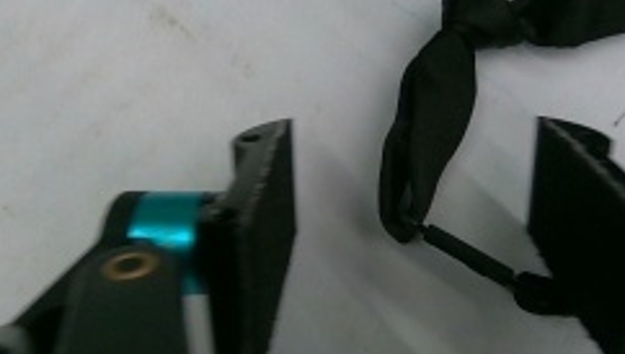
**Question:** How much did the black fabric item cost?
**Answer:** Can't tell from the photo.

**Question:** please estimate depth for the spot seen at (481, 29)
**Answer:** Approx. 11.1 centimeters

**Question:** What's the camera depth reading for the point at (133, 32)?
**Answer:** Approx. 12.9 centimeters

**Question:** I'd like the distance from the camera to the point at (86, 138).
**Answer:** Approx. 12.0 centimeters

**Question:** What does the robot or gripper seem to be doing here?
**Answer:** Reaching to grasp black fabric

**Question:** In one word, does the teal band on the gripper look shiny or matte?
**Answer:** Shiny

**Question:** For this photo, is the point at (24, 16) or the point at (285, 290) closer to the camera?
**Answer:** The point at (285, 290)

